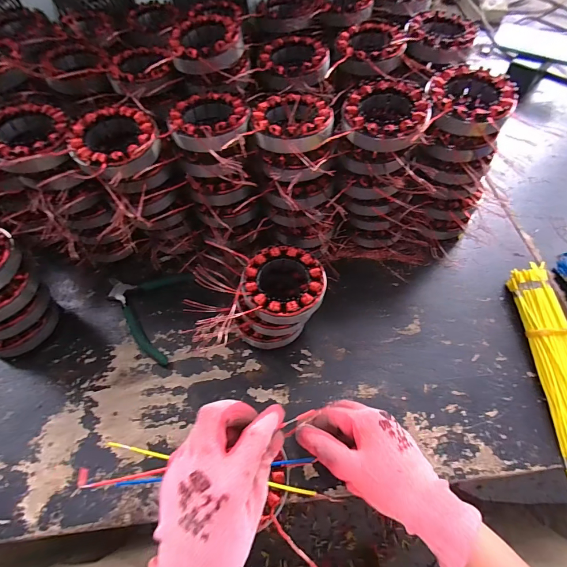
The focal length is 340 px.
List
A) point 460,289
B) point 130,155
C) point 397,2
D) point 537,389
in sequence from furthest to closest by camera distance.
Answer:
1. point 397,2
2. point 460,289
3. point 537,389
4. point 130,155

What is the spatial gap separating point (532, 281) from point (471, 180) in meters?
0.15

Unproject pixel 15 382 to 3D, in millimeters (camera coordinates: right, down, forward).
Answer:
(-313, 116, 394)

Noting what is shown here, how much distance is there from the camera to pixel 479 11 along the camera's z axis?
2.540 ft

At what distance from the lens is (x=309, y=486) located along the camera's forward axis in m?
0.33

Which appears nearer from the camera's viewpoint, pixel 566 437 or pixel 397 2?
pixel 566 437

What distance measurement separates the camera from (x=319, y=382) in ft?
1.27

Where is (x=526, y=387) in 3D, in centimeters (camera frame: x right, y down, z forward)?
(26.9, 11.5, 37.4)

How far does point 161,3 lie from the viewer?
1.680 ft

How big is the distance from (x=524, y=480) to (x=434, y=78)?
865mm

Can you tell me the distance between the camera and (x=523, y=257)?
18.19 inches

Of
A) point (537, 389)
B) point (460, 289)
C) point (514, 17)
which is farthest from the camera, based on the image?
point (514, 17)

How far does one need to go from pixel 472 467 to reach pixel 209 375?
0.29 m

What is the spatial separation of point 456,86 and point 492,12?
66.7cm

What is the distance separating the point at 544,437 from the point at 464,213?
26.8 centimetres

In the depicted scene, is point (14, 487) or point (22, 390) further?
point (22, 390)

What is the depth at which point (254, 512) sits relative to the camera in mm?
248

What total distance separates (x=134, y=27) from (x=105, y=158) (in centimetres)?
28.8

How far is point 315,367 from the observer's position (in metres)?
0.40

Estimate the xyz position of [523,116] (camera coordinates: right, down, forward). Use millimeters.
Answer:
(454, -317, 638)

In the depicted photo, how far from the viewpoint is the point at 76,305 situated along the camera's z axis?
455 millimetres

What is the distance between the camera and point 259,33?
519 mm

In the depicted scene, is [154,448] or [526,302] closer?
[154,448]
